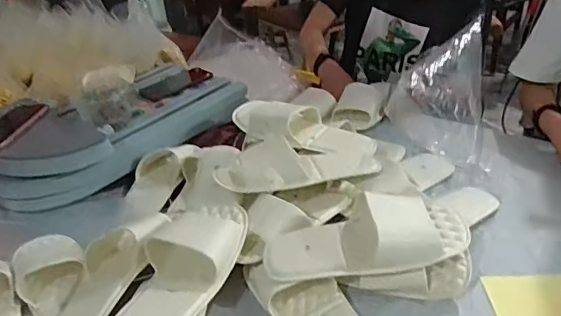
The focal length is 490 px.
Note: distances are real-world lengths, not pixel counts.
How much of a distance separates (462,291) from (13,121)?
32.89 inches

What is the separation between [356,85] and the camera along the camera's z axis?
1096mm

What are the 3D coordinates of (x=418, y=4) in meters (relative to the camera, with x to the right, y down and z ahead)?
(0.348, -0.387, 1.228)

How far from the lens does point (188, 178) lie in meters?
0.902

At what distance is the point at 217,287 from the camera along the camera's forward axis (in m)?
0.618

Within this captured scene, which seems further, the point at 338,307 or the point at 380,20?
the point at 380,20

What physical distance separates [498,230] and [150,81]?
81.1 cm

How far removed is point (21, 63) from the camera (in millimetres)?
1181

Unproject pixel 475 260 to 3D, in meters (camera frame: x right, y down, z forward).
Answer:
(0.282, 0.148, 0.703)

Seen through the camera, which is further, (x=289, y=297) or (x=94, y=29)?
(x=94, y=29)

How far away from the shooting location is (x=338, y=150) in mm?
869

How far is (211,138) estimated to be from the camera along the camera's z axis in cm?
105.9

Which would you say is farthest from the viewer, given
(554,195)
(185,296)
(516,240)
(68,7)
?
(68,7)

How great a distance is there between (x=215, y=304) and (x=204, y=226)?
11.1 cm

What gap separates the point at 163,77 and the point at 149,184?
14.38 inches

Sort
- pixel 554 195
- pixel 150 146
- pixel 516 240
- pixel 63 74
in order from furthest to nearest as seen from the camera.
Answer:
pixel 63 74 → pixel 150 146 → pixel 554 195 → pixel 516 240

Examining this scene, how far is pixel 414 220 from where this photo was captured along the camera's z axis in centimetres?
62.7

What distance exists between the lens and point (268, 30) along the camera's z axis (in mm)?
2708

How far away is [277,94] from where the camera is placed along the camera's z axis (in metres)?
1.174

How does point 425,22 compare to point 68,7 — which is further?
point 68,7

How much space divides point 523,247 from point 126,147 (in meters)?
0.688

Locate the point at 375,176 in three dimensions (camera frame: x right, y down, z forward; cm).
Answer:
(15.5, 3.1, 79.5)

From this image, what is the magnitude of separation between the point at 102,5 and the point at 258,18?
54.17 inches
